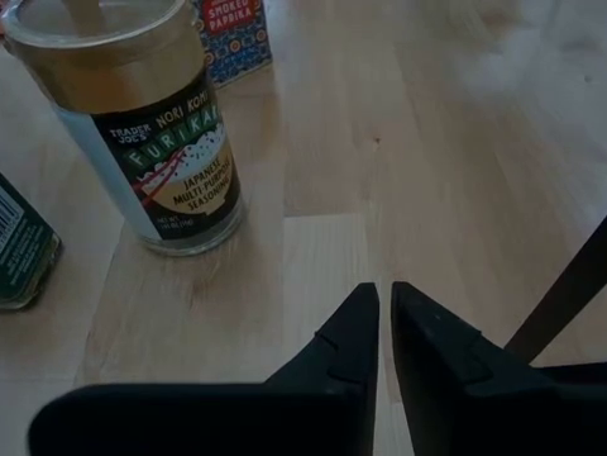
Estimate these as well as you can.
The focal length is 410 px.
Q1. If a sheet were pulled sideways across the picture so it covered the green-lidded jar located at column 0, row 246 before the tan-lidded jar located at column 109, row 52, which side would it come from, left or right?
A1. left

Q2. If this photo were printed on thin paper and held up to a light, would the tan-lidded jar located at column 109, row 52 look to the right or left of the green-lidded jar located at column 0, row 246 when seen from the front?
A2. right

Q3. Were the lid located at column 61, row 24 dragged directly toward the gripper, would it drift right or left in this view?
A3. right

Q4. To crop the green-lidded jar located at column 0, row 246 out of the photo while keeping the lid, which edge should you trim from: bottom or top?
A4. bottom

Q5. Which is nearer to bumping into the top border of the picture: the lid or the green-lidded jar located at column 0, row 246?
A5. the lid

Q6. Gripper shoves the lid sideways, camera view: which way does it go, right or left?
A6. left

